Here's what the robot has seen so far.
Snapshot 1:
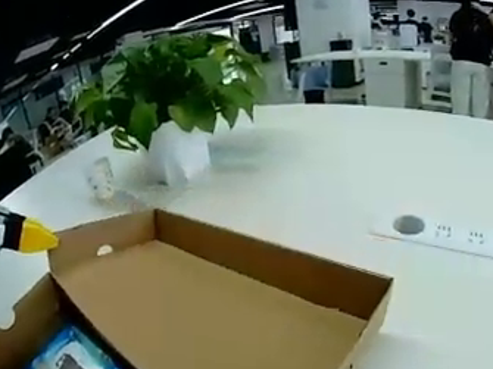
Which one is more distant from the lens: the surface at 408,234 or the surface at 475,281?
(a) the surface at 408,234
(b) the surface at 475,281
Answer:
a
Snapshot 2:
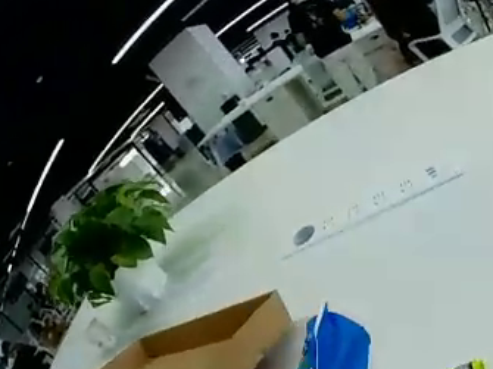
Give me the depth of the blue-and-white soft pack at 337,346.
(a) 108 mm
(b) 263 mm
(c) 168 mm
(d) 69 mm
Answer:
a
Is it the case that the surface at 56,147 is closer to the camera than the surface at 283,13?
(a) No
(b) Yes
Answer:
b
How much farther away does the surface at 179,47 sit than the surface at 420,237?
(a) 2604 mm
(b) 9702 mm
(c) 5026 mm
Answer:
c
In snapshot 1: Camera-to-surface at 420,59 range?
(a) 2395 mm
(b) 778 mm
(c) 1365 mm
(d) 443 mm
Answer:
a
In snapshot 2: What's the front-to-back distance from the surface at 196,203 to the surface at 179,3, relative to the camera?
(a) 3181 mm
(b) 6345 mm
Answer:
a
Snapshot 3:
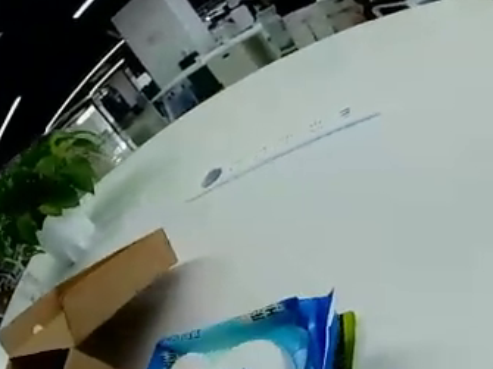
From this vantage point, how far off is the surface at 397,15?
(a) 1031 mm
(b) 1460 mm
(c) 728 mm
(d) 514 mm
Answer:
c
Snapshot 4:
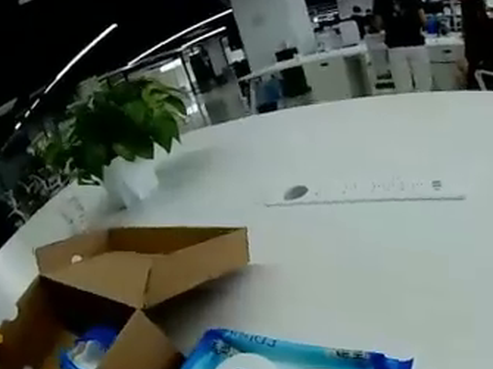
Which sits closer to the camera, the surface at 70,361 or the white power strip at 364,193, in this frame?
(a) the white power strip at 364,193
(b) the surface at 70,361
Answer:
b
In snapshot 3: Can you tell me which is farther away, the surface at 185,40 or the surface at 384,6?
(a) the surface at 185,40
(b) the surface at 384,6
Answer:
a
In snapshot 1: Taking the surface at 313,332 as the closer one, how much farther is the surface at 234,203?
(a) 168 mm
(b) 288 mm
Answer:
b
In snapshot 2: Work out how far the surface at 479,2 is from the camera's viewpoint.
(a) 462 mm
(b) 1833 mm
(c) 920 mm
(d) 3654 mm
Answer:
b
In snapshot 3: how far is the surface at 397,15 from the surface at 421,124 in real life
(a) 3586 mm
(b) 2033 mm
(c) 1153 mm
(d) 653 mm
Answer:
d
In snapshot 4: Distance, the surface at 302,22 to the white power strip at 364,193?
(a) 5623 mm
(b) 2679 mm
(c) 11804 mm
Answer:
a
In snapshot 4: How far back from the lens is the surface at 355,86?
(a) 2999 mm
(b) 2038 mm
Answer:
a
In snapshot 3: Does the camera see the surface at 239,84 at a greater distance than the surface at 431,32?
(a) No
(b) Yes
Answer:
b
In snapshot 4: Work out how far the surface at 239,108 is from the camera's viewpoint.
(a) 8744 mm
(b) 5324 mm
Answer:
b
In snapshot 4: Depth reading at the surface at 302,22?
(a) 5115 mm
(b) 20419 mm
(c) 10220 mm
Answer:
a
